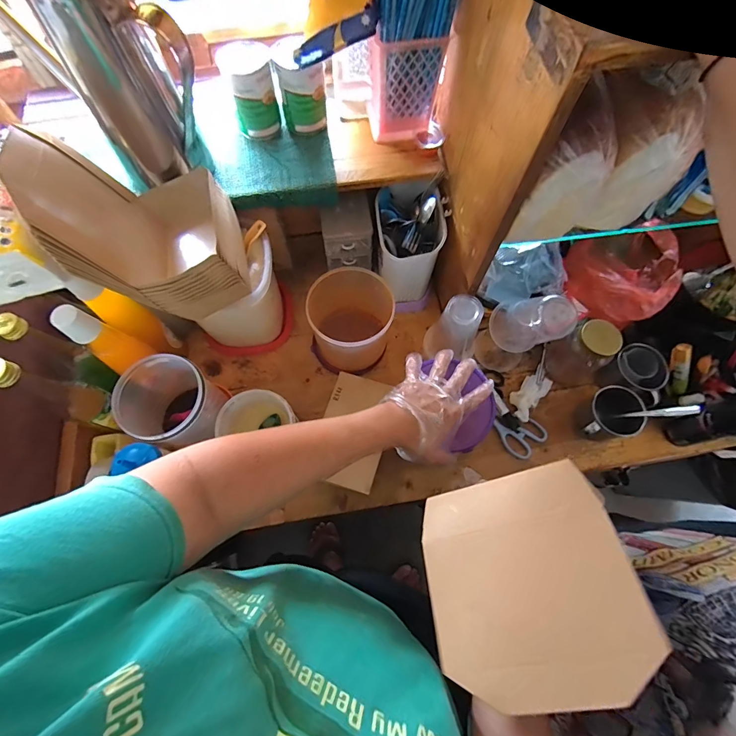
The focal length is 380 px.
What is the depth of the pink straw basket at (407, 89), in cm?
57.8
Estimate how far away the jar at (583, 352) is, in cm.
65.8
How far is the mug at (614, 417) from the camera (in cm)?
65.8
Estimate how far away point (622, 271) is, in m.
0.624
